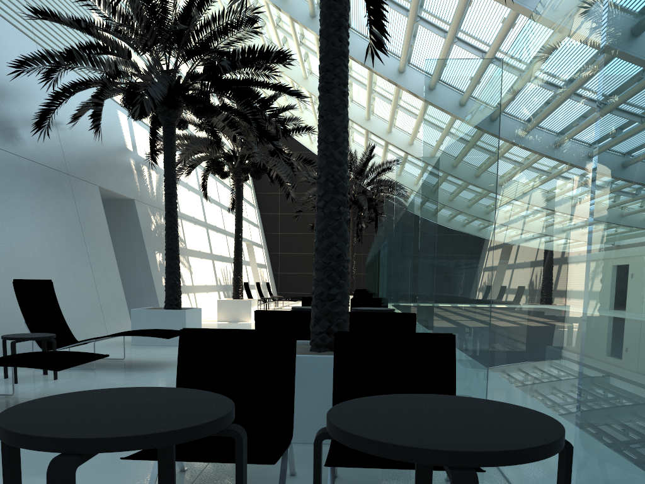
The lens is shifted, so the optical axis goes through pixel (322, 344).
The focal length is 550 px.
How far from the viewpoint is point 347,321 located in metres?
4.38

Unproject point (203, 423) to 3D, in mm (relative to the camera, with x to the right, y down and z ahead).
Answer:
(-330, 218, 1520)

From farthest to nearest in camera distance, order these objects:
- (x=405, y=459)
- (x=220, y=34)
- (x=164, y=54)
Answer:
1. (x=164, y=54)
2. (x=220, y=34)
3. (x=405, y=459)

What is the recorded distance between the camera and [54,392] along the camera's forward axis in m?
5.67

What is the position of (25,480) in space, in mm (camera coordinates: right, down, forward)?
(-1719, 789, 3179)

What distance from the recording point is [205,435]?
5.00 ft

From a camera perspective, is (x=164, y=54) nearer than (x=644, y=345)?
No

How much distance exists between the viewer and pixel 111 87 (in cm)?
875

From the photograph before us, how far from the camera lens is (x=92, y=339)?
23.1 feet

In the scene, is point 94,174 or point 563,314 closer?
point 563,314

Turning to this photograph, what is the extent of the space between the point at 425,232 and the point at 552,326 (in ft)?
4.64

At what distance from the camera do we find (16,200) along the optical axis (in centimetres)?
891

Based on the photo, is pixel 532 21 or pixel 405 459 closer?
pixel 405 459

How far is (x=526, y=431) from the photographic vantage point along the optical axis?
1.48 m

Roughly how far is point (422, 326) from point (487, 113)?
1.48 metres

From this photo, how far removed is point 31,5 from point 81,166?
10.0 ft

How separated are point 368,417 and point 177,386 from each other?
1923 mm

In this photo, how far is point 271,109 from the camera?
35.3 ft

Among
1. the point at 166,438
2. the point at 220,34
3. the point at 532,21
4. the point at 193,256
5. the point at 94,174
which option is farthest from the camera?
the point at 193,256

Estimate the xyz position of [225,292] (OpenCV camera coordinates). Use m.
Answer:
(-3.80, -2.02, 21.59)

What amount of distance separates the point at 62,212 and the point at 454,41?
29.9 feet

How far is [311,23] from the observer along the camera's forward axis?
1519 centimetres

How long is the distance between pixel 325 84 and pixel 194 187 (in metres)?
16.9
